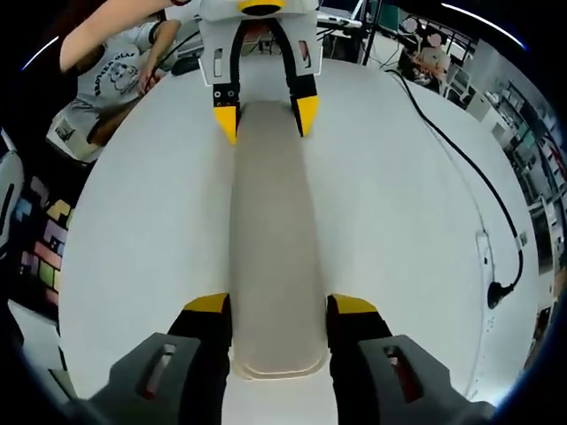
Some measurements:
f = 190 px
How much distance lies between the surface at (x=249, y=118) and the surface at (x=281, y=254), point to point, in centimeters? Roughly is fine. roughly 13 cm
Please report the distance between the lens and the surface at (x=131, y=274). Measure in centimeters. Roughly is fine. roughly 12 cm
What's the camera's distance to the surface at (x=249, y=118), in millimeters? roughly 159 mm
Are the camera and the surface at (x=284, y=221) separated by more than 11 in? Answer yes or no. no
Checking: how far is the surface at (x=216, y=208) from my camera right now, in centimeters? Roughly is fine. roughly 15 cm
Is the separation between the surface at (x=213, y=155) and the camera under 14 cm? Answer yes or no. no
